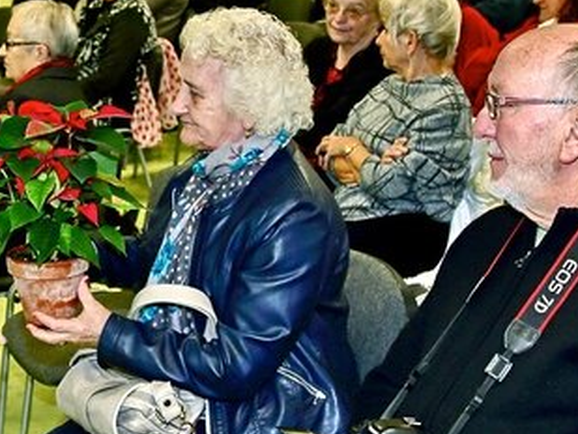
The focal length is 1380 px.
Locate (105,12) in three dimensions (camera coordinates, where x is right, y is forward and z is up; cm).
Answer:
(-77, 594, 86)

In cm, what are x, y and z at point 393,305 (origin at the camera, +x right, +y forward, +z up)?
(18, 234, -15)

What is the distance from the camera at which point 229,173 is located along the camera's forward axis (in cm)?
246

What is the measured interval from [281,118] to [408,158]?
117cm

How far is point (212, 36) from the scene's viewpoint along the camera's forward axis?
2.50 metres

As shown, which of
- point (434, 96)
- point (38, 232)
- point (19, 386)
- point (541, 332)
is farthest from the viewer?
point (19, 386)

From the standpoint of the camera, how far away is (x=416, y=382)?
205cm

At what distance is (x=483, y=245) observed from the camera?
2.14 m

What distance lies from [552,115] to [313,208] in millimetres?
533

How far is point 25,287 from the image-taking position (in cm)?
230

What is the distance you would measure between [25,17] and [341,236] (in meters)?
1.95

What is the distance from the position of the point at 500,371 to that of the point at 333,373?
56cm

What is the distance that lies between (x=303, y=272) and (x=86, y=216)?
14.9 inches

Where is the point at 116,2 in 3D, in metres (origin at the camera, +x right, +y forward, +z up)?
(-0.71, 5.84, 0.88)

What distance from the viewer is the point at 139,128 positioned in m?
5.80

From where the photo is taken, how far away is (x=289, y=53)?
2.54m

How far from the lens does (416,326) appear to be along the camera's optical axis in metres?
2.16

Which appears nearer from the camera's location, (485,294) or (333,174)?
(485,294)

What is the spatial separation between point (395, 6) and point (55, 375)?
4.70 ft

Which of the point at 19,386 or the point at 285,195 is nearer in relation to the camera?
the point at 285,195

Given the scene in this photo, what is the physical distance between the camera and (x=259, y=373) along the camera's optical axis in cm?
227

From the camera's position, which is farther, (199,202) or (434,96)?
(434,96)

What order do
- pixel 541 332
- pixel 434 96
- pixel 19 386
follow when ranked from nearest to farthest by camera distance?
pixel 541 332, pixel 434 96, pixel 19 386
